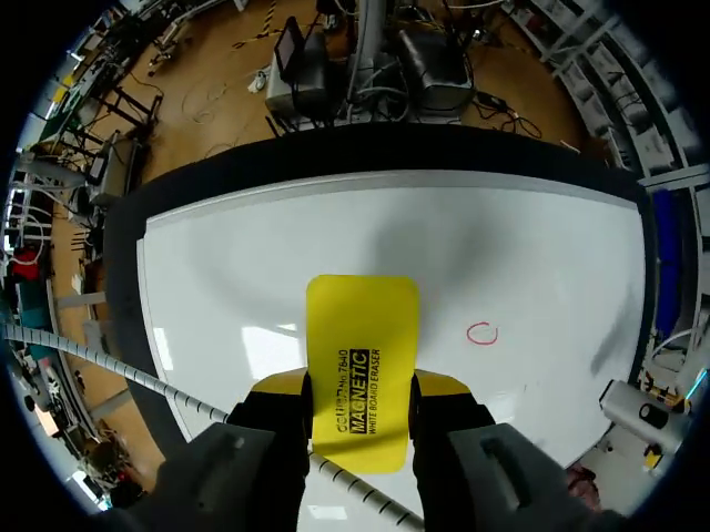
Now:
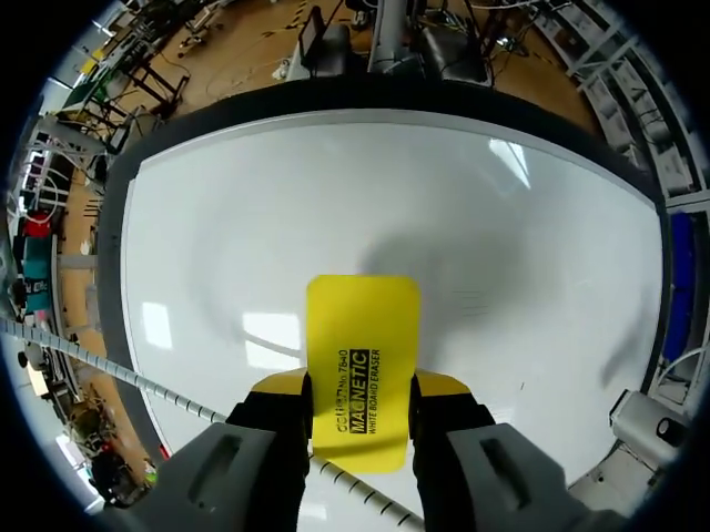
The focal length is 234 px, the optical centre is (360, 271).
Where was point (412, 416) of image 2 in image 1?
on the gripper
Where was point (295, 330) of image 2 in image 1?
hidden
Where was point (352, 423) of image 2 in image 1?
moved
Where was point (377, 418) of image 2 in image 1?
moved
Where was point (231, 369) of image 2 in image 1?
hidden
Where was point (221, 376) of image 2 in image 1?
hidden
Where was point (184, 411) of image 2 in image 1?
hidden
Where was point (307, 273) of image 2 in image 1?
hidden
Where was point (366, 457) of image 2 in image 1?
moved
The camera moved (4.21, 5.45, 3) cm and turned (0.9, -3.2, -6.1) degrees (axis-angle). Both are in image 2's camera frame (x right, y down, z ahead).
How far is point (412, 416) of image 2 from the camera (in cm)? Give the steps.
Match in image 1: it moves with the camera, so can't triangulate
Depth: about 8.1 cm
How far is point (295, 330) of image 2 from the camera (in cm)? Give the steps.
Match in image 1: hidden, so can't triangulate
Depth: about 16.7 cm
